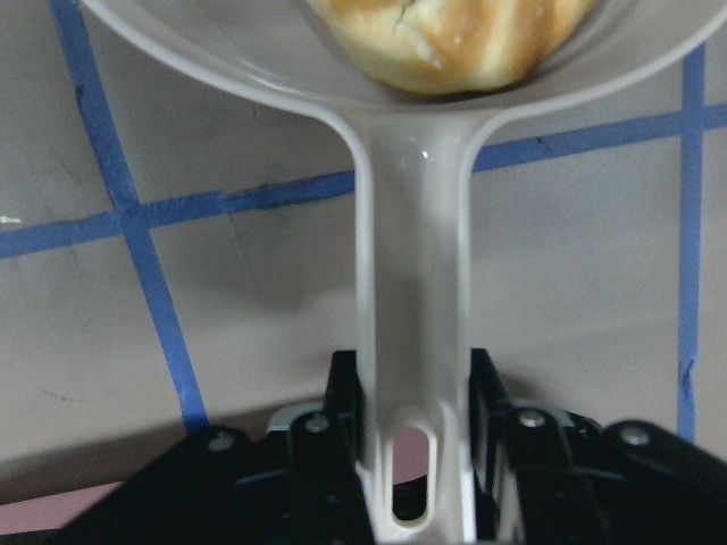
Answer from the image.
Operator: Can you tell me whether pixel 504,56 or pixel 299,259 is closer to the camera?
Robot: Going with pixel 504,56.
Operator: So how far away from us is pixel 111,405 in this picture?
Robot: Somewhere near 8.7 inches.
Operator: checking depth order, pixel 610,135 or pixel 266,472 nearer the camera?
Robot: That's pixel 266,472.
